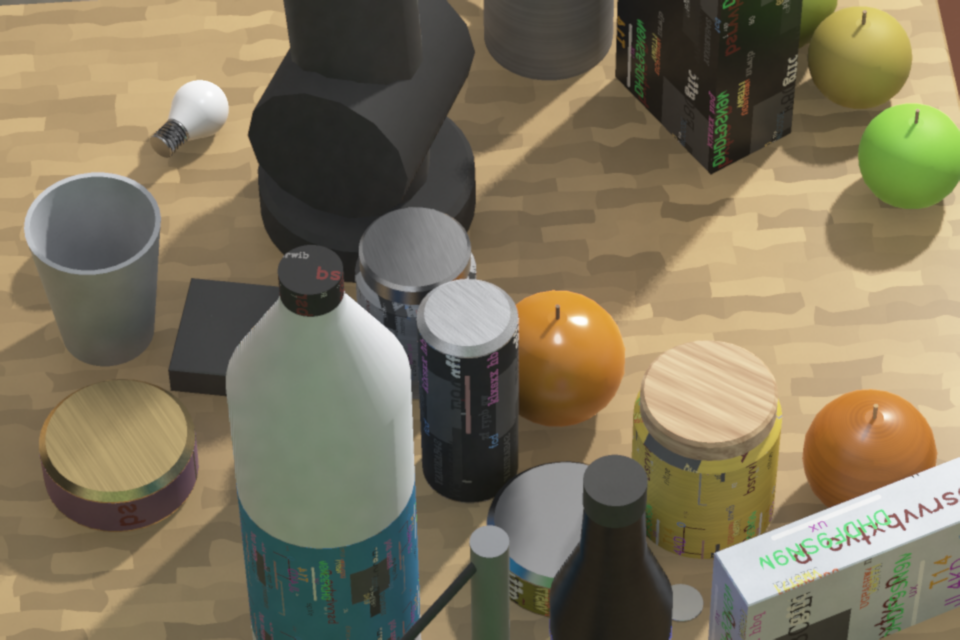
As the crow flies, the coin located at 686,603 to the bulb located at 191,117 is 0.44 meters.
The range from the camera to the jar located at 707,447 is 1.76 meters.
The straight-line distance between the point at 605,619 and the cup located at 98,263 is 0.45 meters.
The point at 605,619 is at a depth of 1.63 meters.
The depth at the coin located at 686,603 is 1.82 meters.
Relative to the camera, the cup located at 98,263 sits at a depth of 1.94 meters.
In camera coordinates, the bulb located at 191,117 has a depth of 2.02 meters.
